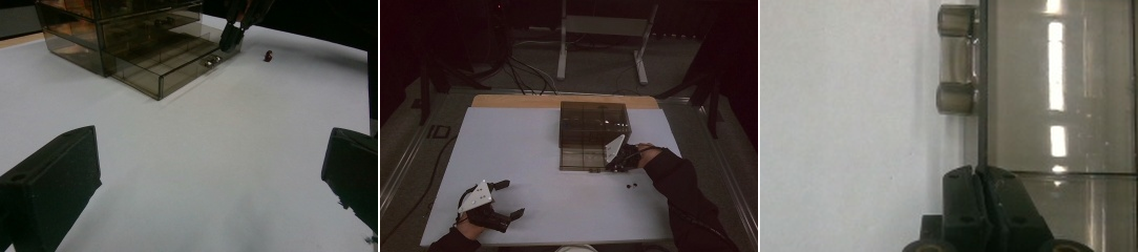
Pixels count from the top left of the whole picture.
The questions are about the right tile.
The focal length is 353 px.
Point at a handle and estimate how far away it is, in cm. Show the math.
Position in the image: (957, 62)
Edges: (940, 59), (973, 60)
Span in the image = √((973 - 940)² + (60 - 59)²) = 33 px
Physical span ≈ 1.0 cm
Distance from the camera = focal length · physical span / span in the image = 353 · 1.0 / 33 = 10.7 cm
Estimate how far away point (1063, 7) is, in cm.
13.4
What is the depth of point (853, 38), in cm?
12.3
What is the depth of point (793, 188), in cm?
11.8
